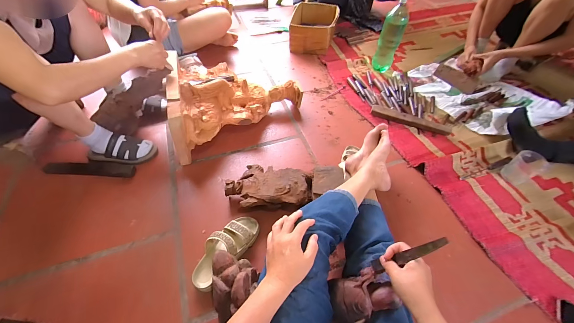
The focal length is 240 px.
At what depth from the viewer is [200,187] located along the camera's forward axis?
33.86 inches

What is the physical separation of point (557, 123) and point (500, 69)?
346 mm

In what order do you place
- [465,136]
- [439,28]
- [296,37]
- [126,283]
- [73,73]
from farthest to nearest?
[439,28], [296,37], [465,136], [126,283], [73,73]

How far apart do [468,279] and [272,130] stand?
0.808 m

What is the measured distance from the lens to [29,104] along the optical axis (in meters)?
0.647

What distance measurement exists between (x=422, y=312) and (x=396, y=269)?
0.227ft

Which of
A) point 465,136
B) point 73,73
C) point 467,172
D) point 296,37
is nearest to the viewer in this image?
point 73,73

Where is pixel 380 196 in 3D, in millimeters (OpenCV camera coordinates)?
(311, 116, 808)

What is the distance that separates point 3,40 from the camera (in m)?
0.500

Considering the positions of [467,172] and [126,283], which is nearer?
[126,283]

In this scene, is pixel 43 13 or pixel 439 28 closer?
pixel 43 13

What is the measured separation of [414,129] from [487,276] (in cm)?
58.1

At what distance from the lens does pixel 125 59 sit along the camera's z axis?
2.115 ft

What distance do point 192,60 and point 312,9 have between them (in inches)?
30.15

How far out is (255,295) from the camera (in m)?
0.396

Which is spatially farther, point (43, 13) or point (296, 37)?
point (296, 37)

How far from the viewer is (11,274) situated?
658 millimetres

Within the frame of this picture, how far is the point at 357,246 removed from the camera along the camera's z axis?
635 mm

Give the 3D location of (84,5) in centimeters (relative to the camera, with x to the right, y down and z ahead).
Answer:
(-64.4, -49.3, 77.5)

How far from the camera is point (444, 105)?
3.689 feet

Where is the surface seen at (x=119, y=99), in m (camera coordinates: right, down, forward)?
(-0.589, -0.216, 0.860)

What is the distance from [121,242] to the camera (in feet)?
2.393

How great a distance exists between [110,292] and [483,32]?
1.855m
